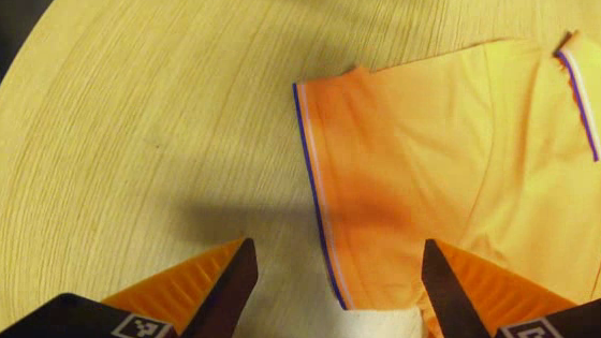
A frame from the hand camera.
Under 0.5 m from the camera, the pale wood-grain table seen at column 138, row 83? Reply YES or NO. YES
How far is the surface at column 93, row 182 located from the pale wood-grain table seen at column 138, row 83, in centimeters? Approximately 8.0 cm
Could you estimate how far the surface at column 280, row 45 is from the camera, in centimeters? Approximately 20.9 cm
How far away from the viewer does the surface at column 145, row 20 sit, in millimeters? Approximately 209 mm
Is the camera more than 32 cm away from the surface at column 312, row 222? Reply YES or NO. NO
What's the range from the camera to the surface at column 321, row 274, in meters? Approximately 0.195 m
